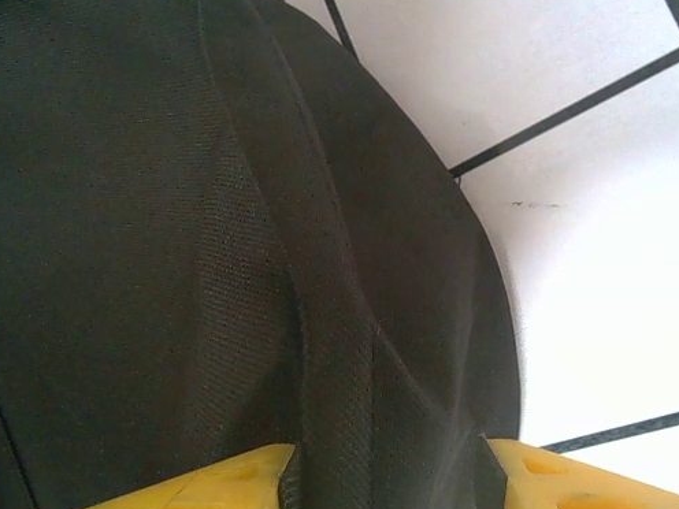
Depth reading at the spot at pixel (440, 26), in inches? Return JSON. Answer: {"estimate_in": 7.5}
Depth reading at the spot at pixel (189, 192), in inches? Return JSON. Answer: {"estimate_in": 6.2}
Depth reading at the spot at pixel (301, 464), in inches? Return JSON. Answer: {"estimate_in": 3.4}
